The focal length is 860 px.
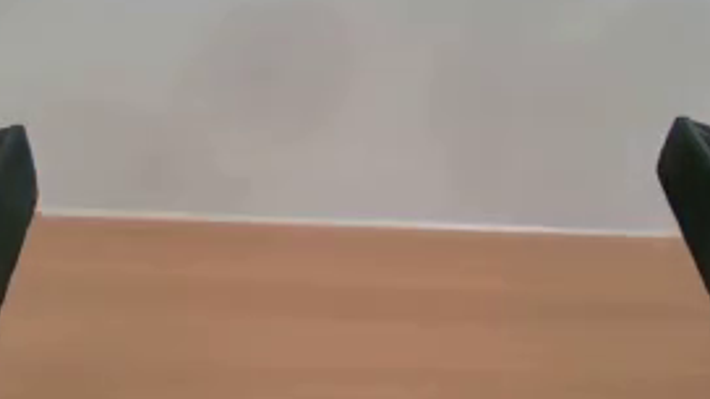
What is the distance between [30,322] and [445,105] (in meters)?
0.425

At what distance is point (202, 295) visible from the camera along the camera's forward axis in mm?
748

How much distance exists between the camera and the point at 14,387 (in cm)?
63.3

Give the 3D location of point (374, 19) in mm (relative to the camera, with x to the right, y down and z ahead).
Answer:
(17, -163, 761)

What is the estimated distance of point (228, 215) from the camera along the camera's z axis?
86.0cm

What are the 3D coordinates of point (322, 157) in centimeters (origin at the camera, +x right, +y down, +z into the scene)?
(-3.3, -4.2, 84.0)

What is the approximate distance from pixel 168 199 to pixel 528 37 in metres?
0.383

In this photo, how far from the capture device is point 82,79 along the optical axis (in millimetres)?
785

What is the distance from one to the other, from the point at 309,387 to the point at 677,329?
342 millimetres

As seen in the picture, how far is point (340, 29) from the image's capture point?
2.508 ft

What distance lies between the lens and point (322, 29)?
2.506 feet

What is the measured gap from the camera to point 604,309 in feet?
2.592

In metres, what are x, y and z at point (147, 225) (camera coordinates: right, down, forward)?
(-0.208, 0.026, 0.832)

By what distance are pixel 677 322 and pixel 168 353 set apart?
0.454 m

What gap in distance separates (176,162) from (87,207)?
0.106 meters

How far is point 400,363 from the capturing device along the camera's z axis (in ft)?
2.307

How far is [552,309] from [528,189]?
139 millimetres

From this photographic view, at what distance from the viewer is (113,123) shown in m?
0.812
